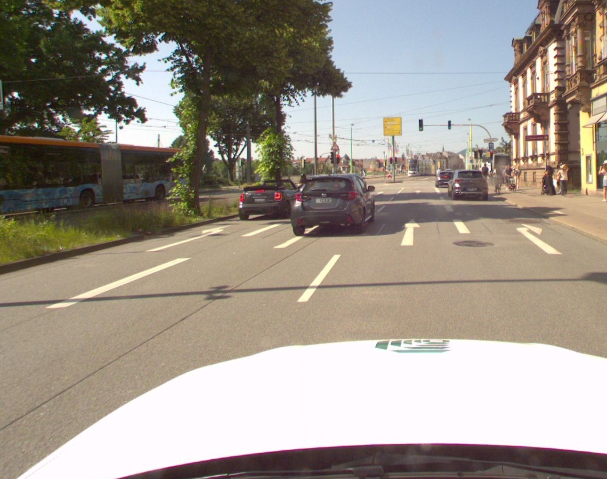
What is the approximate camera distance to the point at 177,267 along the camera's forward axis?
27.4 ft

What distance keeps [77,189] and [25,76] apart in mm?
19660

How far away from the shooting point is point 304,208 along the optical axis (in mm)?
10685

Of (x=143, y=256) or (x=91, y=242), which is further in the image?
(x=91, y=242)

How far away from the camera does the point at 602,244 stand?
8.14m

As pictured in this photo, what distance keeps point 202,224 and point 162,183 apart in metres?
16.3

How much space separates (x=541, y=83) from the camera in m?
28.5

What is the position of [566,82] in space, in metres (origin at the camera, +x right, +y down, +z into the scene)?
(14.00, -8.16, 21.26)

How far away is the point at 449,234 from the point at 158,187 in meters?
24.1

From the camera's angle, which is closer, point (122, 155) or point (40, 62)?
point (122, 155)

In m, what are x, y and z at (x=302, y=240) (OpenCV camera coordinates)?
(0.05, 0.01, 10.52)

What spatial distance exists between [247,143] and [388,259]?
50.0 m

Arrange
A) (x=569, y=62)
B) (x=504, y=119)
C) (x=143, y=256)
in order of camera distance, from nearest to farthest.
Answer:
1. (x=143, y=256)
2. (x=569, y=62)
3. (x=504, y=119)

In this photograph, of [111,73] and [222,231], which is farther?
[111,73]

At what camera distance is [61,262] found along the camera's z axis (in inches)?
392

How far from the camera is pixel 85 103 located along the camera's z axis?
139 feet

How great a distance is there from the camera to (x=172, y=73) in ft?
57.5

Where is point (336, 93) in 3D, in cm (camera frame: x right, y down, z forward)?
(200, -852, 2650)

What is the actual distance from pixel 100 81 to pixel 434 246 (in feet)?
150

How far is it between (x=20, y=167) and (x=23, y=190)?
5.21ft

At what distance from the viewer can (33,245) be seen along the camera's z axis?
10.4 metres

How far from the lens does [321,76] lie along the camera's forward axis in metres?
24.1

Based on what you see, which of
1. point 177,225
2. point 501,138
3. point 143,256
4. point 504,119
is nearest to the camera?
point 143,256
